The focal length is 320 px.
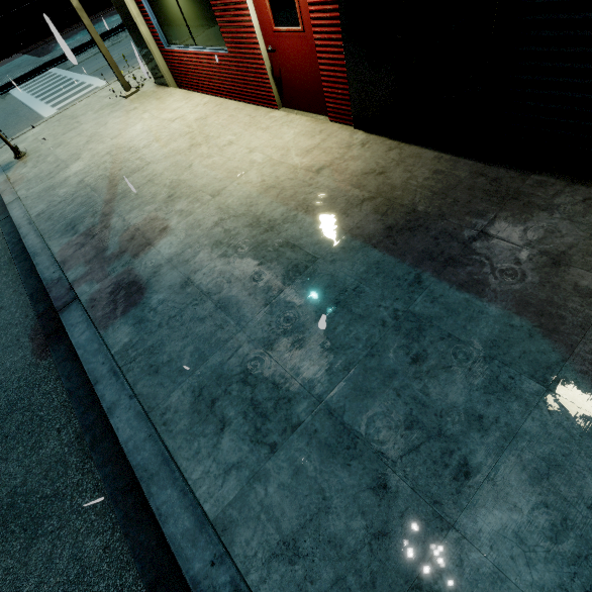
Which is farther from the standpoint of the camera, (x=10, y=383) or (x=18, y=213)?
(x=18, y=213)

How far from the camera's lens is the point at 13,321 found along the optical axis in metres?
5.26

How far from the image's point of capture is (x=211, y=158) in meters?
6.27

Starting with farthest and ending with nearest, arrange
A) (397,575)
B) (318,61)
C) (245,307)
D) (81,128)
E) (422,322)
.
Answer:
(81,128)
(318,61)
(245,307)
(422,322)
(397,575)

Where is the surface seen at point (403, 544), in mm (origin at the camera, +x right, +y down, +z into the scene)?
(719, 1660, 2095)

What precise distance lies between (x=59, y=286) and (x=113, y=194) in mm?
2353

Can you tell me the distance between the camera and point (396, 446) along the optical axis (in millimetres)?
2460

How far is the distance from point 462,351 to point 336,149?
152 inches

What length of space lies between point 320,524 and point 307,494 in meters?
0.22

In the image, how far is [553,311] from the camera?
276cm

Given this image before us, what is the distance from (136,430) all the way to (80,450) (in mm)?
957

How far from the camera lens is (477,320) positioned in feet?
9.50

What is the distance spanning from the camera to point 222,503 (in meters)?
2.55

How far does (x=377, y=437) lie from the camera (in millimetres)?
2532

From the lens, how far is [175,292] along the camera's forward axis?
4.23 meters

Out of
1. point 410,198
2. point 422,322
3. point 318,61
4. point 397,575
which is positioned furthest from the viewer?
point 318,61

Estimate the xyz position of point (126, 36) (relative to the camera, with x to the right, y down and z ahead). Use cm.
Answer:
(-937, -1432, 1856)

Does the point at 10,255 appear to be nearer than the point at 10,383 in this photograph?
No

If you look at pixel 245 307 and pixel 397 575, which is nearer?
pixel 397 575

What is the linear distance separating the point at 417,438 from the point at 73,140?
36.5 feet

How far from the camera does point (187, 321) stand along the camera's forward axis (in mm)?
3859

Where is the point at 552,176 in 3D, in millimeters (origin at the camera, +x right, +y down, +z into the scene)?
(2930, -1363, 3698)

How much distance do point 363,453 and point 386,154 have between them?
163 inches
